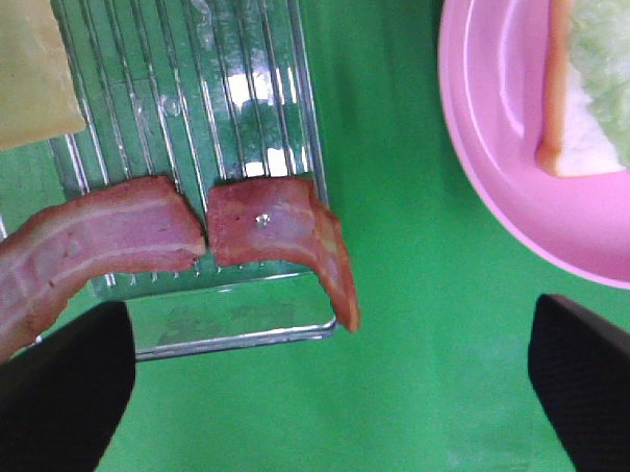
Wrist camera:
Would the horizontal pixel coordinate of the centre be smaller than that of the pink plate near column 596, row 226?
a) no b) yes
-> b)
Hooking the white bread slice near column 575, row 148 and towing it leftward across the picture would take it which way, away from the centre or toward the centre?
a) away from the centre b) toward the centre
-> b)
